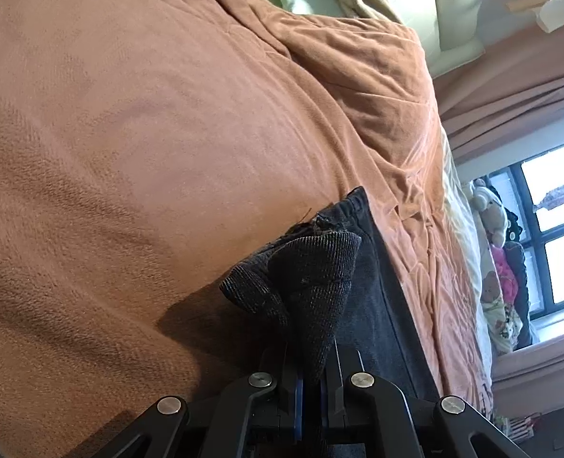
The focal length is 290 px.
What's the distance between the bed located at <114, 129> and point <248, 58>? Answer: 186mm.
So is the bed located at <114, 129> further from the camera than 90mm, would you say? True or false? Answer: True.
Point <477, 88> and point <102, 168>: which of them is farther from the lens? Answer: Point <477, 88>.
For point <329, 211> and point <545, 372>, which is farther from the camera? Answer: Point <545, 372>.
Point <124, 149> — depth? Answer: 114mm.
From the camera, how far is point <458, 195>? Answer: 1160mm.
